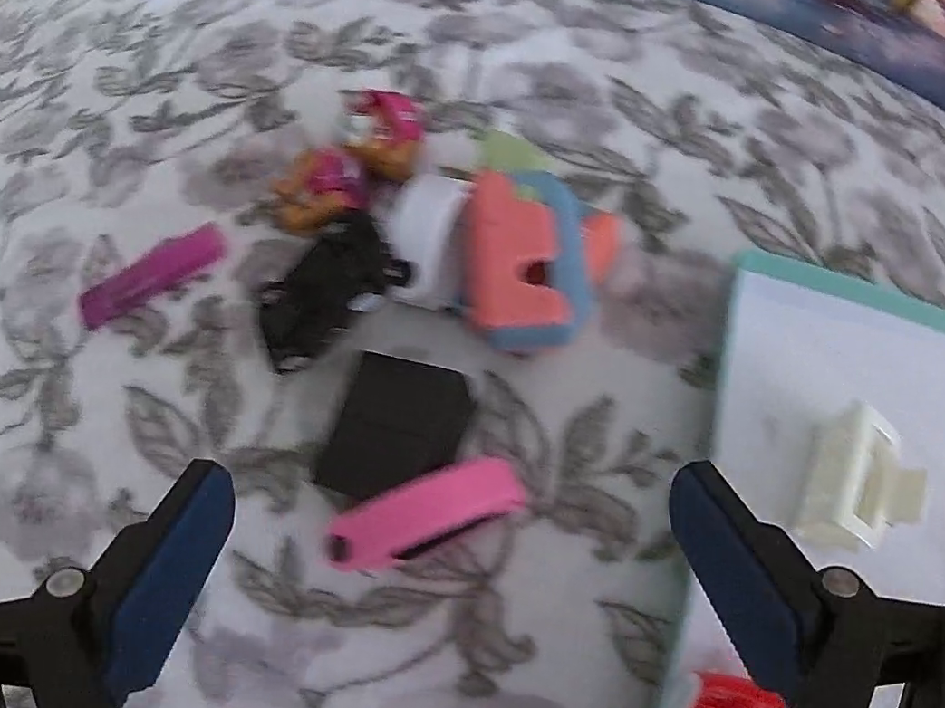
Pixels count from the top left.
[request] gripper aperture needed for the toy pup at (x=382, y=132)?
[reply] 3.8 cm
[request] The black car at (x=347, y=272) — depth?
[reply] 18.8 cm
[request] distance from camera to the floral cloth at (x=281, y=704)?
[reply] 15.9 cm
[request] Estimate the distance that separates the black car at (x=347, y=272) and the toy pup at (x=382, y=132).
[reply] 8.7 cm
